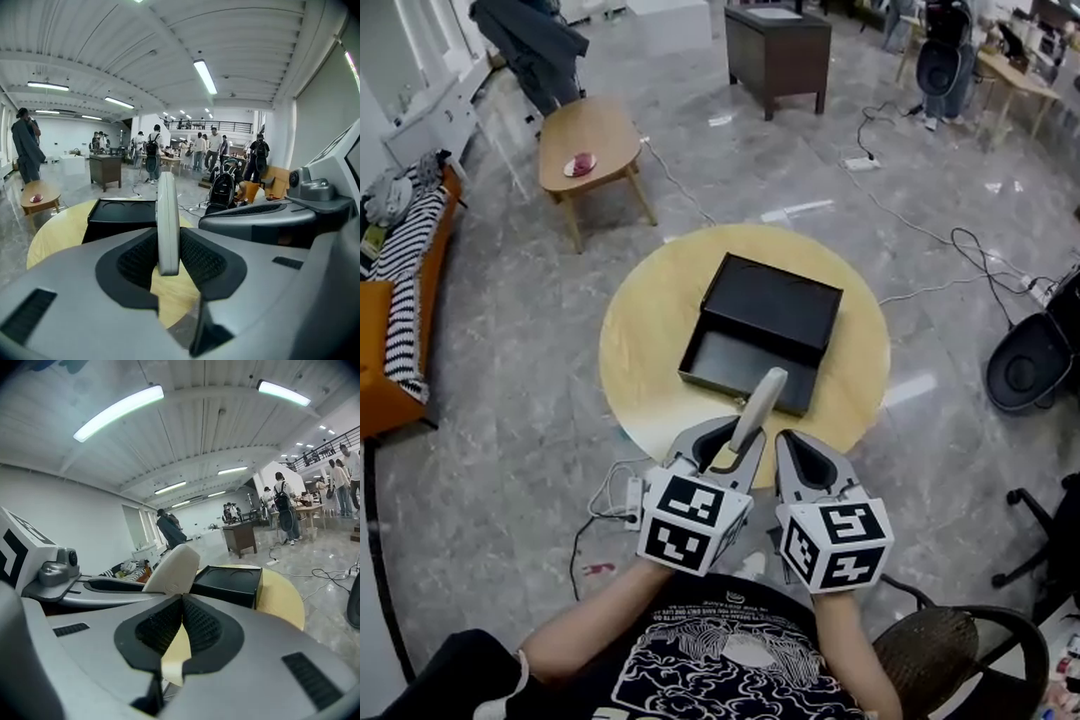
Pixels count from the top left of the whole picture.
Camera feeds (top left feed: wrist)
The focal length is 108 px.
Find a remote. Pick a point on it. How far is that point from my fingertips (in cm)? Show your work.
Where the fingertips would meet: at (175, 226), depth ≈ 11.0 cm
Remote: at (168, 222), depth ≈ 10.2 cm
Forward = object depth − fingertip depth = 10.2 − 11.0 = -0.8 cm
Right of the fingertips ≈ -0.8 cm
Down from the fingertips ≈ -0.9 cm
Straight-line distance = √(forward² + right² + down²) = √((-0.8)² + (-0.8)² + (-0.9)²) = 1.4 cm
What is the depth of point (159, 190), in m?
0.122
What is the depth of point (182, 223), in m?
0.467
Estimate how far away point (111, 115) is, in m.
4.614
